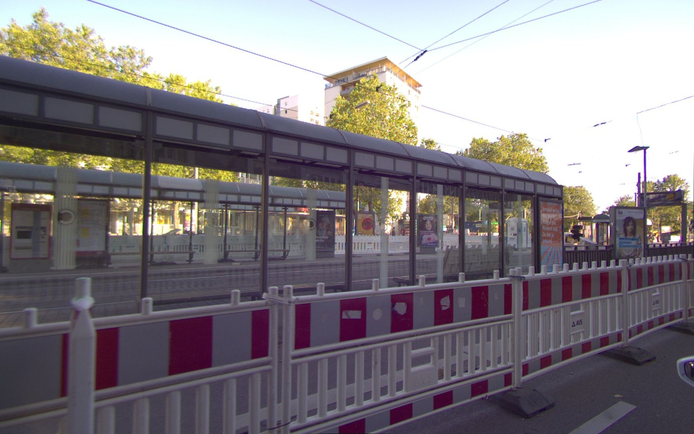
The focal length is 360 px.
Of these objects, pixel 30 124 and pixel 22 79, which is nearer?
pixel 22 79

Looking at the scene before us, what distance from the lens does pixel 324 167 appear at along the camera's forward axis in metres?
7.12

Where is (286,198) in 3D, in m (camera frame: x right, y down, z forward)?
(-2.54, -0.84, 14.28)

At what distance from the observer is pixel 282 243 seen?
1587 cm

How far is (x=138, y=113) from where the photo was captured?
3.82 m

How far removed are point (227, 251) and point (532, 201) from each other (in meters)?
11.4

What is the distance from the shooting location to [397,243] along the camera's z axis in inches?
794

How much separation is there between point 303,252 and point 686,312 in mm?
6092

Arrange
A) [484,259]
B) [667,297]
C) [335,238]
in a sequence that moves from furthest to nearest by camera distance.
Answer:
1. [335,238]
2. [484,259]
3. [667,297]

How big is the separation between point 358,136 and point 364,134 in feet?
0.82

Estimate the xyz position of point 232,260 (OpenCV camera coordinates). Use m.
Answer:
(-4.48, 1.49, 13.63)

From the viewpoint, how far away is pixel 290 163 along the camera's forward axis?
22.1 feet

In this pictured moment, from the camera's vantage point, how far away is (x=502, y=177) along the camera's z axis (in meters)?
8.00

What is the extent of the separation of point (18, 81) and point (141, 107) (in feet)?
3.25

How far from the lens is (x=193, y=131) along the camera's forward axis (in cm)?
419

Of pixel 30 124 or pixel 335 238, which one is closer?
pixel 30 124

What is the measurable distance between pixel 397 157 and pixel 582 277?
129 inches

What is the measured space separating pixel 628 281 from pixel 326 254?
1361 cm

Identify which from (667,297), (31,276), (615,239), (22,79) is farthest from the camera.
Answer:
(615,239)

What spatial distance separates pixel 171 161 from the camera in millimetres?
5589

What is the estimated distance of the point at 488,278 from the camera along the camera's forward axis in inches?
336

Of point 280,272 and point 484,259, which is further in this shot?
point 280,272

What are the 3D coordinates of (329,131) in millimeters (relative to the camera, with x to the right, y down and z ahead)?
(-314, -1324, 5566)
